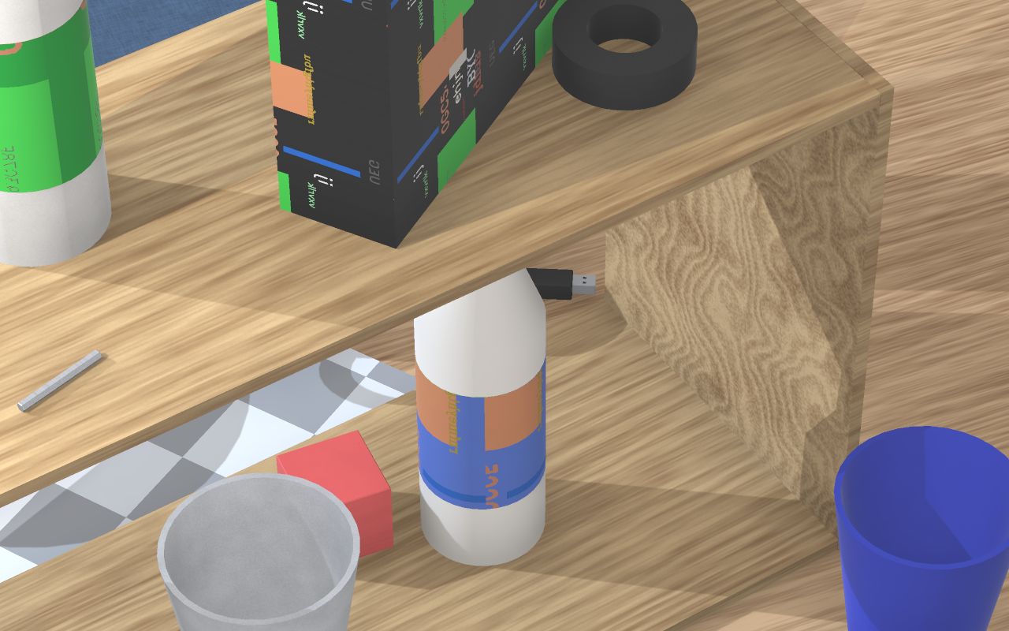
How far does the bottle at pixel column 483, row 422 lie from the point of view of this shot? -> From the viewpoint of this photo, the bottle at pixel column 483, row 422 is 1.53 m away.
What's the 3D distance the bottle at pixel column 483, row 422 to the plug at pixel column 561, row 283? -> As the crow flies, the bottle at pixel column 483, row 422 to the plug at pixel column 561, row 283 is 0.22 m.
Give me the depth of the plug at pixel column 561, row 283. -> The range from the camera to the plug at pixel column 561, row 283 is 1.73 m.
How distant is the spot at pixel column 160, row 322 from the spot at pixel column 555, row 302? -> distance from the spot at pixel column 555, row 302 to the spot at pixel column 160, row 322 is roughly 0.45 m
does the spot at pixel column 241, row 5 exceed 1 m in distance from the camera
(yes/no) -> Yes
